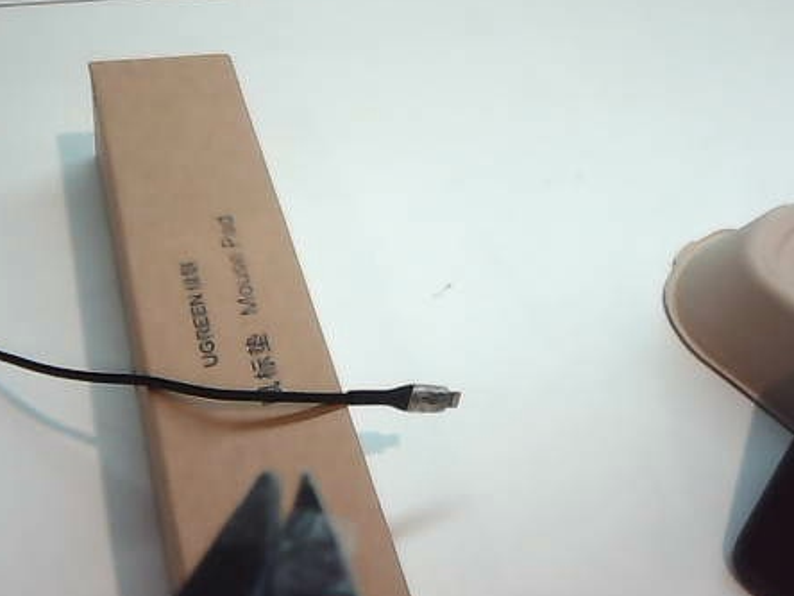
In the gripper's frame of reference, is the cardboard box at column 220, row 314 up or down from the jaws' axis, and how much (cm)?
11.1 down
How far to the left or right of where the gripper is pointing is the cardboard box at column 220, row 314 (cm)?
4.7 to the left
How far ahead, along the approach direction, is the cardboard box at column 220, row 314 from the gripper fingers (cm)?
17.6
